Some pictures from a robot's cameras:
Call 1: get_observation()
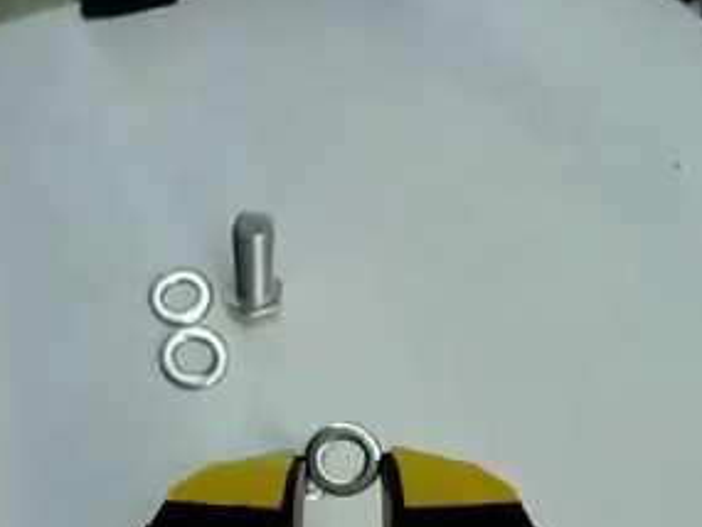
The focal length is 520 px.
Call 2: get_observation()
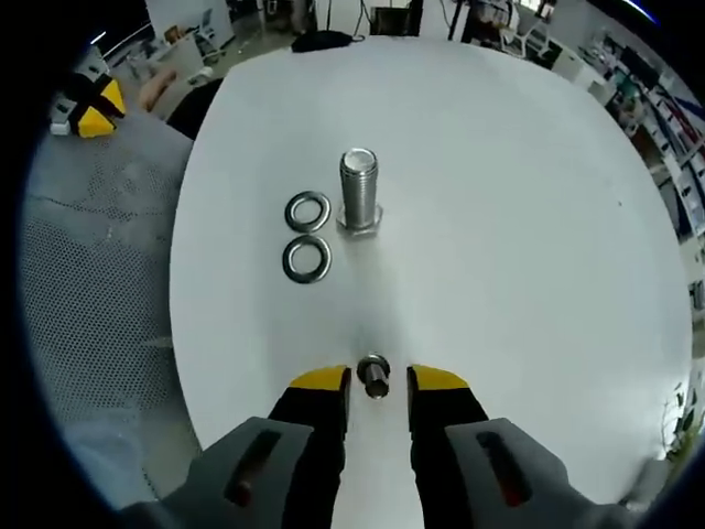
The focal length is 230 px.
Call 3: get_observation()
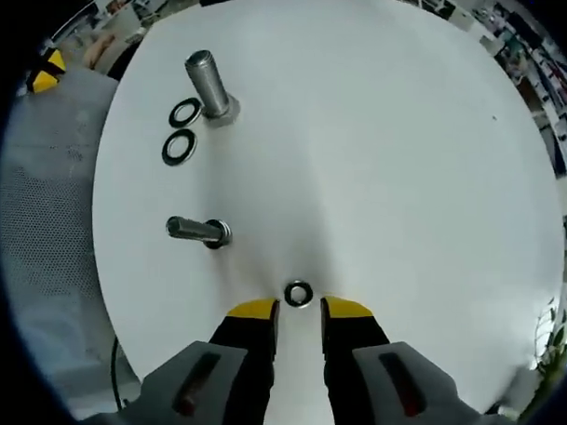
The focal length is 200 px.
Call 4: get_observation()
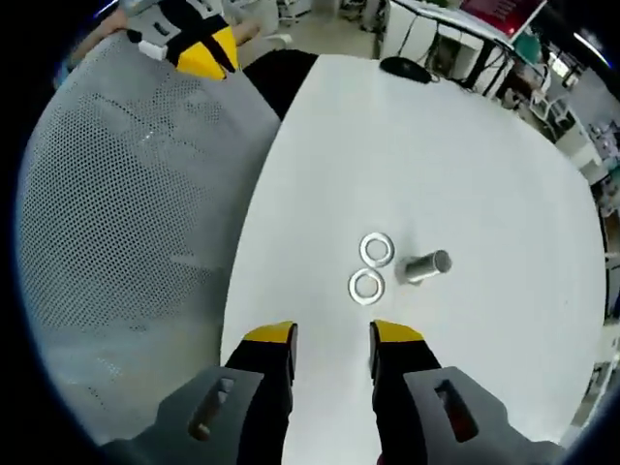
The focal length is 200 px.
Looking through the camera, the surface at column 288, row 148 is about 24.6 cm away.
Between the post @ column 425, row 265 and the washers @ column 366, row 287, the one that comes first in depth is the post.
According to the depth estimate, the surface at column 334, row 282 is 19.5 cm from the camera.
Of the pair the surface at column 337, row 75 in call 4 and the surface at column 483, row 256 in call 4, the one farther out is the surface at column 337, row 75 in call 4.
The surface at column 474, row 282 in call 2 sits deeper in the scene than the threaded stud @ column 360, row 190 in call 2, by 4.0 cm.
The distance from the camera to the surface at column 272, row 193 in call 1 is 33.6 cm.
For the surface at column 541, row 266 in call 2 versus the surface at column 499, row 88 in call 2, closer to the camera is the surface at column 541, row 266 in call 2.
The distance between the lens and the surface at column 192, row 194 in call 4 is 20.2 cm.
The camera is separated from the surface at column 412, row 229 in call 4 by 21.1 cm.
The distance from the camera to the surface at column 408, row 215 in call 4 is 21.5 cm.
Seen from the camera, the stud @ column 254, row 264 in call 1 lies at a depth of 24.2 cm.
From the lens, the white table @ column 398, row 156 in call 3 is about 14.2 cm away.
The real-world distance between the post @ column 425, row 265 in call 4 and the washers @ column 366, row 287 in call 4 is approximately 6.8 cm.
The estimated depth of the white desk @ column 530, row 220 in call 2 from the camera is 17.8 cm.
